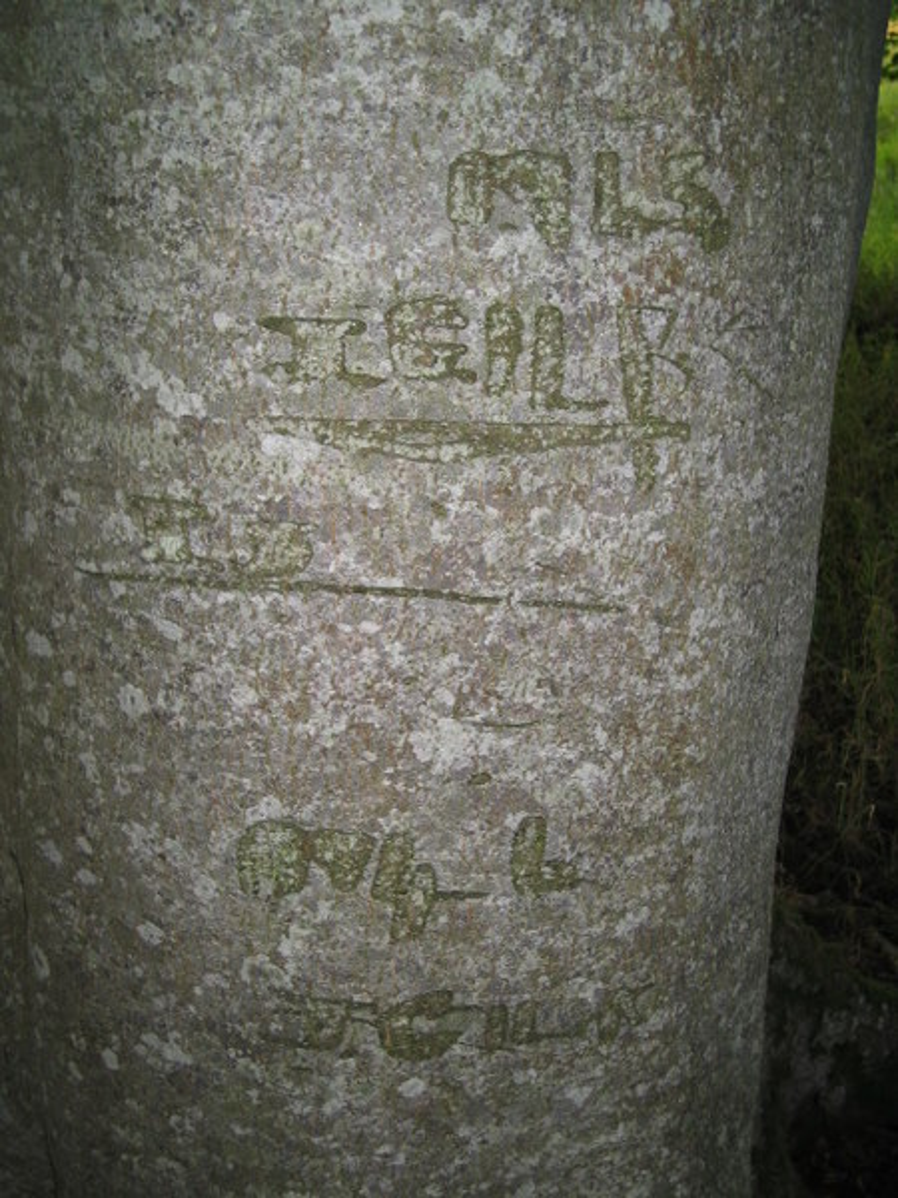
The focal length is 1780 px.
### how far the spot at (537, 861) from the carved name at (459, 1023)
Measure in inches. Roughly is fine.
4 in

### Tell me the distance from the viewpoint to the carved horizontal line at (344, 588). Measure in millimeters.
982 mm

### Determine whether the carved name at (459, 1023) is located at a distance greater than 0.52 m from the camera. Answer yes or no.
yes

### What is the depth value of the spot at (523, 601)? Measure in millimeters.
993 mm

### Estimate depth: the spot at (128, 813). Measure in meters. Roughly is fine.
1.04 m

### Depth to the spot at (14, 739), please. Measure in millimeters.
1086 mm

